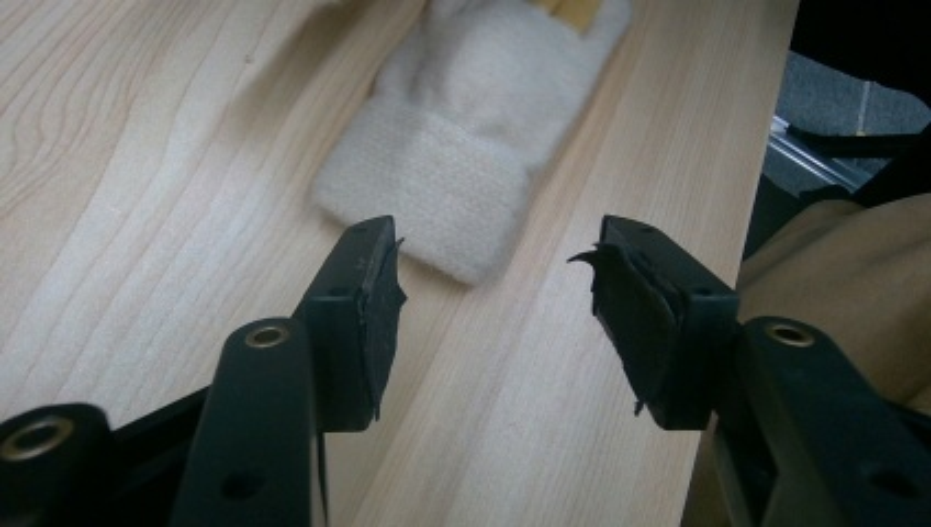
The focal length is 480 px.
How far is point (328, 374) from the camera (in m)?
0.081
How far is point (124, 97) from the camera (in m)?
0.182
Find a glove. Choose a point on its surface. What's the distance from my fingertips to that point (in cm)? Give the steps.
Where the fingertips would meet: pixel (508, 272), depth ≈ 11.2 cm
Glove: pixel (457, 128), depth ≈ 18.4 cm
Forward = object depth − fingertip depth = 18.4 − 11.2 = 7.2 cm
Right of the fingertips ≈ -1.3 cm
Down from the fingertips ≈ -5.4 cm
Straight-line distance = √(forward² + right² + down²) = √(7.2² + (-1.3)² + (-5.4)²) = 9.1 cm
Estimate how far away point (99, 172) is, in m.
0.171
